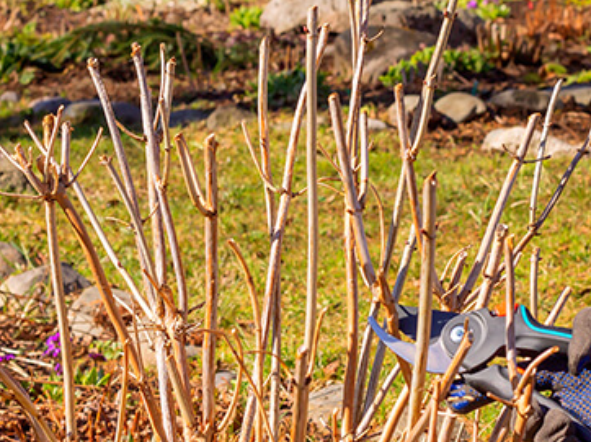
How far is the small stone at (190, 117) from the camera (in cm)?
769.5
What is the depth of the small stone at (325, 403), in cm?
319.1
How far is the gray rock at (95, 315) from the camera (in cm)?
380.1
